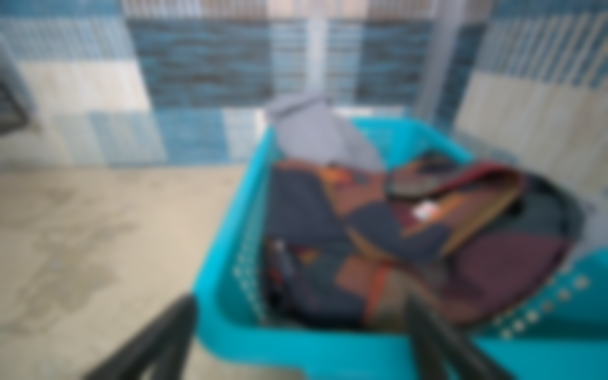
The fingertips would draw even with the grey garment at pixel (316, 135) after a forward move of 28.1 cm.
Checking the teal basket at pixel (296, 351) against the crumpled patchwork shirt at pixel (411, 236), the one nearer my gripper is the teal basket.
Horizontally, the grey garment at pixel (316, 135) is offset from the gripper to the right.
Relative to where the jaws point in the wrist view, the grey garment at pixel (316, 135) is 0.4 cm up.
